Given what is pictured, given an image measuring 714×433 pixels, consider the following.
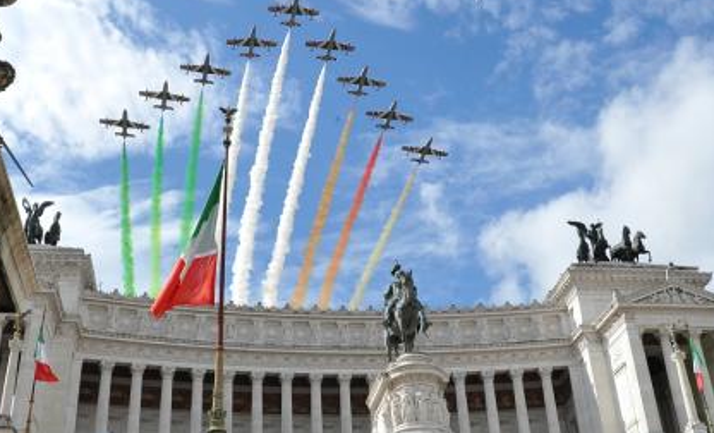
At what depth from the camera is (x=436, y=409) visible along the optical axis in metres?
35.8

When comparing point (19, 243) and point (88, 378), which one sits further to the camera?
point (88, 378)

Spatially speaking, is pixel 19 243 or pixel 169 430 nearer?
pixel 19 243

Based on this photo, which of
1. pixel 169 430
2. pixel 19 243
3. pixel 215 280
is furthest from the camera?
pixel 169 430

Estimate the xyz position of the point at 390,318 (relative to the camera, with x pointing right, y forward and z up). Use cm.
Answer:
(141, 3862, -432)

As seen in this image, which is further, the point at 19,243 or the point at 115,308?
the point at 115,308

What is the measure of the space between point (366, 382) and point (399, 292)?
36.1 metres

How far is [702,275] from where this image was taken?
74.9m

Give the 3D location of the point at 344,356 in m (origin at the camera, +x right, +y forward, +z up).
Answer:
(-1.06, 72.44, -11.10)

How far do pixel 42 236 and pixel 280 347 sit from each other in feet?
67.5

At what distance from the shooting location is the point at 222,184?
117 ft

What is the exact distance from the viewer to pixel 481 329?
75.4m

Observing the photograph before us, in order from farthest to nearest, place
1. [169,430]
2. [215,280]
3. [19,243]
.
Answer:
[169,430] → [215,280] → [19,243]

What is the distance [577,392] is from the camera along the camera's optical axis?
235 ft

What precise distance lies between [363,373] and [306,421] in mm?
6475

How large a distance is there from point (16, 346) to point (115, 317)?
45.0 feet

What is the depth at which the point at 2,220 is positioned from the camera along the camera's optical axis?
7793 millimetres

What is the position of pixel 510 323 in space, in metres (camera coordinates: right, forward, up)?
(12.72, 75.48, -8.84)

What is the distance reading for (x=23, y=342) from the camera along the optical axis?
5968 centimetres

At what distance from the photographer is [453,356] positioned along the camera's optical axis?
73.3m

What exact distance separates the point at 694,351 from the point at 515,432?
20.3 m

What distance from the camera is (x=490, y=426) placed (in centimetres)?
7171

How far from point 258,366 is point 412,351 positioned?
34.2 meters
